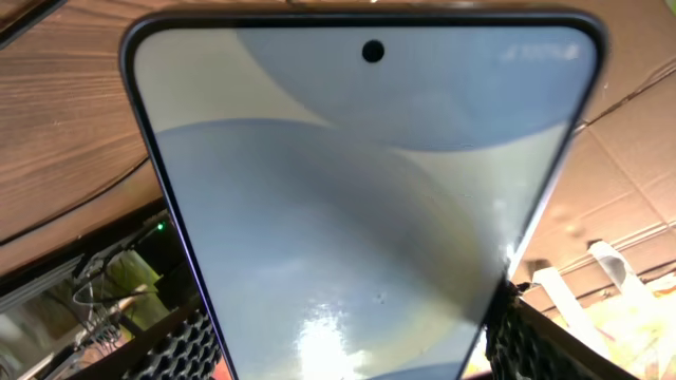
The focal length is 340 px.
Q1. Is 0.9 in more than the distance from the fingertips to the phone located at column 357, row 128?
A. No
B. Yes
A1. A. No

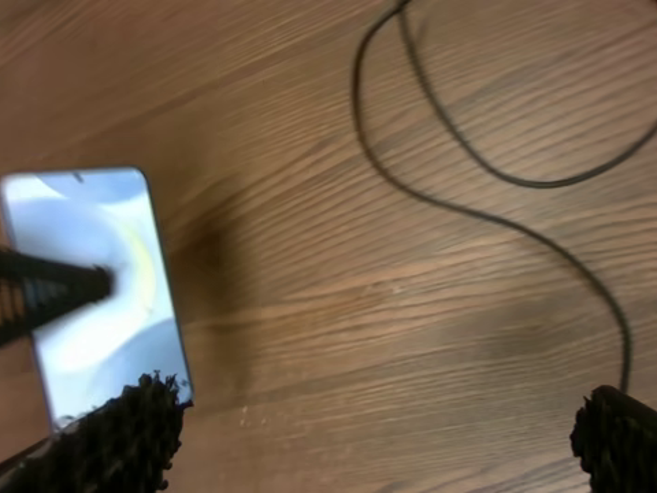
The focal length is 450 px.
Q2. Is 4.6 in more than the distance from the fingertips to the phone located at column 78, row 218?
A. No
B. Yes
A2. A. No

